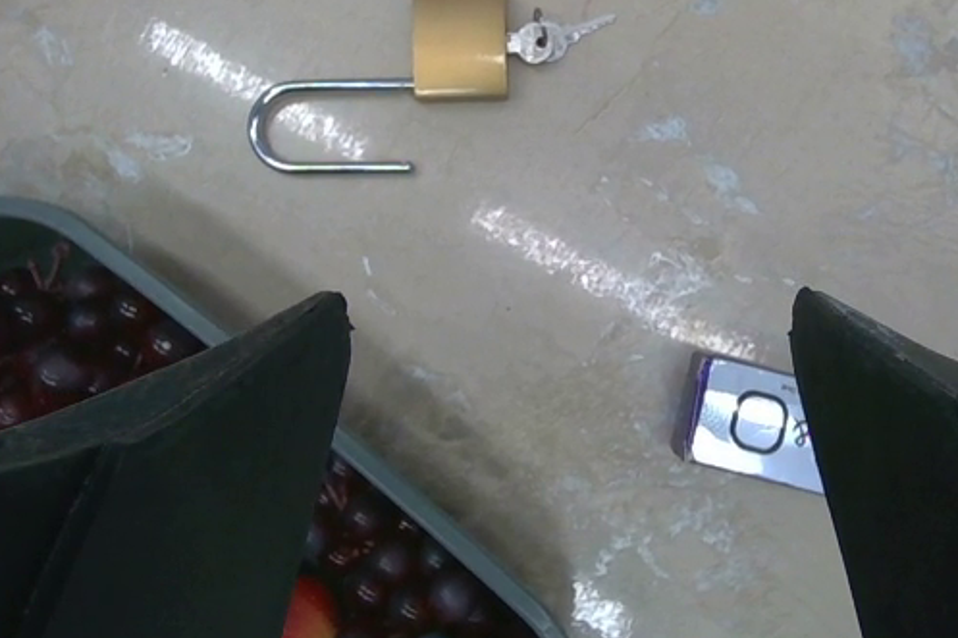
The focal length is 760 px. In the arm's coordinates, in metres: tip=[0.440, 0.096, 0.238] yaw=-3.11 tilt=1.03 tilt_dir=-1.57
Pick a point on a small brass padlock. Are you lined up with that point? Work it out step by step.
Small brass padlock: at (465, 49)
Going straight down, the gripper lands at: (551, 322)
Gap right in the picture ~ -0.042 m
Gap up in the picture ~ 0.129 m
Picture right, in the arm's axes = (cos(yaw), sin(yaw)) = (cos(-3.11), sin(-3.11)) = (-1.000, -0.032)
Picture up, in the arm's axes = (-sin(yaw), cos(yaw)) = (0.032, -1.000)
Move = gap right * picture right + gap up * picture up = -0.042 * (-1.000, -0.032) + 0.129 * (0.032, -1.000) = (0.046, -0.128) m
Target = tip + move = (0.440, 0.096) + (0.046, -0.128) = (0.486, -0.032) m
Distance to move = sqrt(0.046**2 + (-0.128)**2) = 0.136 m
Lined up (within 0.02 m)? 0.136 >= 0.02, so no
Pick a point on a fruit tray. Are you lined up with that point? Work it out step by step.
Fruit tray: at (45, 295)
Going straight down, the gripper lands at: (551, 322)
Gap right in the picture ~ -0.213 m
Gap up in the picture ~ 0.010 m
Picture right, in the arm's axes = (cos(yaw), sin(yaw)) = (cos(-3.11), sin(-3.11)) = (-1.000, -0.032)
Picture up, in the arm's axes = (-sin(yaw), cos(yaw)) = (0.032, -1.000)
Move = gap right * picture right + gap up * picture up = -0.213 * (-1.000, -0.032) + 0.010 * (0.032, -1.000) = (0.213, -0.003) m
Target = tip + move = (0.440, 0.096) + (0.213, -0.003) = (0.653, 0.093) m
Distance to move = sqrt(0.213**2 + (-0.003)**2) = 0.213 m
Lined up (within 0.02 m)? 0.213 >= 0.02, so no
